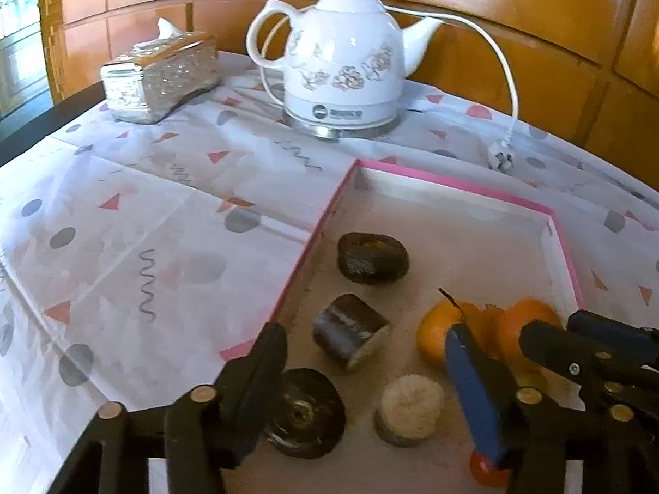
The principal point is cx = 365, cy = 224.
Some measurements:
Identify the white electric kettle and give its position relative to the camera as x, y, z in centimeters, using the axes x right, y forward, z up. [-2.2, 31.8, 18.2]
